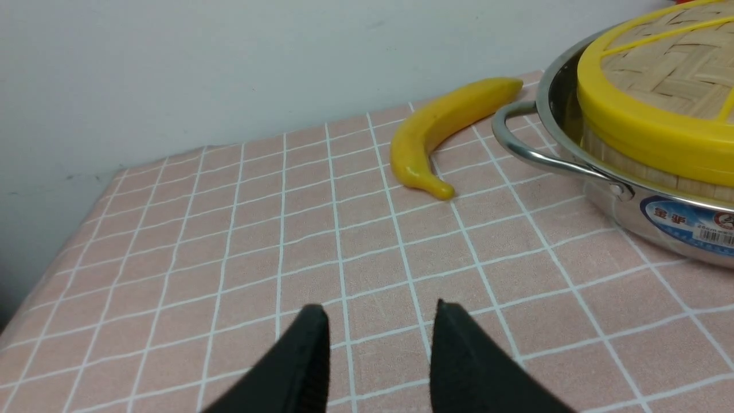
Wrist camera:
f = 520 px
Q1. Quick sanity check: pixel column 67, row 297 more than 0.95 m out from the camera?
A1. no

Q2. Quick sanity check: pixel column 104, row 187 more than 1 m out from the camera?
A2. no

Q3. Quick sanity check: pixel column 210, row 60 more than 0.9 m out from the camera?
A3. no

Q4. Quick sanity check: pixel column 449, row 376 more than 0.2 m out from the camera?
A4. no

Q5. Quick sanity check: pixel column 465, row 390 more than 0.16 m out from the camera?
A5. no

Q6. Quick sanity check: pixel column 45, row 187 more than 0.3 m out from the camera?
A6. yes

